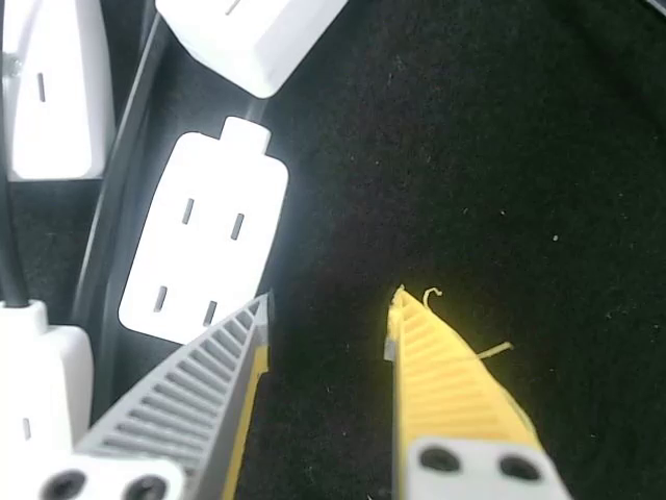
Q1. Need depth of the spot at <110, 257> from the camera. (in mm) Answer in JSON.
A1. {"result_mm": 121}

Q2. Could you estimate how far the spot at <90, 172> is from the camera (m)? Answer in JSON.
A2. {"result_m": 0.109}

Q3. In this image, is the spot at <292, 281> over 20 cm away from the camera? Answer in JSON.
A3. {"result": false}

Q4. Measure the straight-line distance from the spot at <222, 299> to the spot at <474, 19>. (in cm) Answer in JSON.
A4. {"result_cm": 10.3}

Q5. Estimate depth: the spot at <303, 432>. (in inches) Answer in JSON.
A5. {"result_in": 5.4}

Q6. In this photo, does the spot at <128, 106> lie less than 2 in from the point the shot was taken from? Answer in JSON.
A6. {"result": false}

